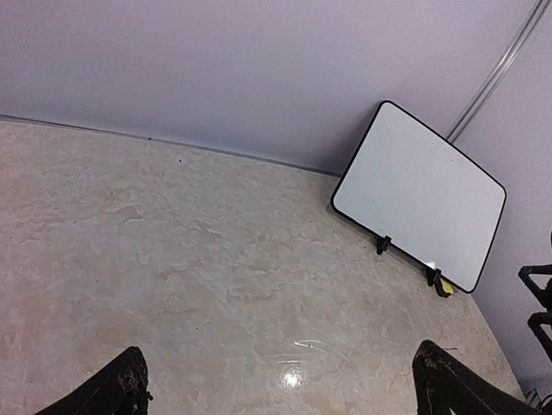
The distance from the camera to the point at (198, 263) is 40.7 centimeters.
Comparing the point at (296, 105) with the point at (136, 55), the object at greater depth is the point at (296, 105).
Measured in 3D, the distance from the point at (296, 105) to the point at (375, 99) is 19.9 centimeters.
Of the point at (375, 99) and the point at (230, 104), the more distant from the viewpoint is the point at (375, 99).
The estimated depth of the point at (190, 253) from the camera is 41.3 centimeters.
